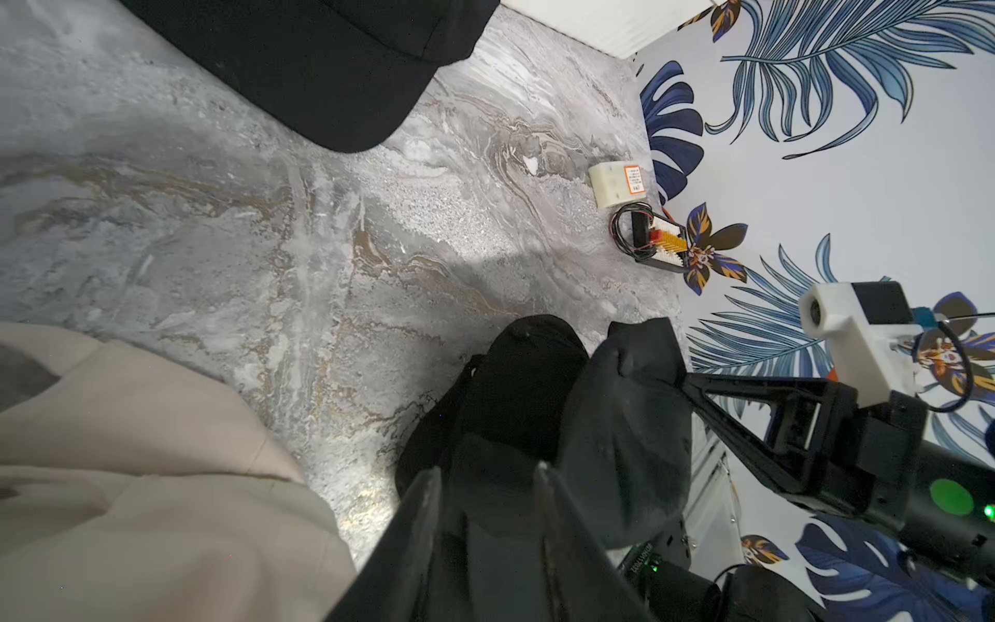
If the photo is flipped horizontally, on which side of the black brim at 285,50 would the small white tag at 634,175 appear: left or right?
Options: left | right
left
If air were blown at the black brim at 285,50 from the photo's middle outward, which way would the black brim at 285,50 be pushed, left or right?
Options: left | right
left
